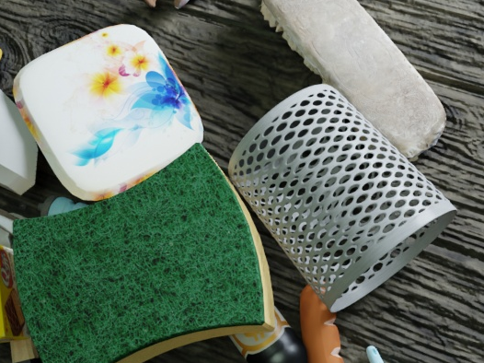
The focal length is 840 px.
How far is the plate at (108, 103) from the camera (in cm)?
96.4
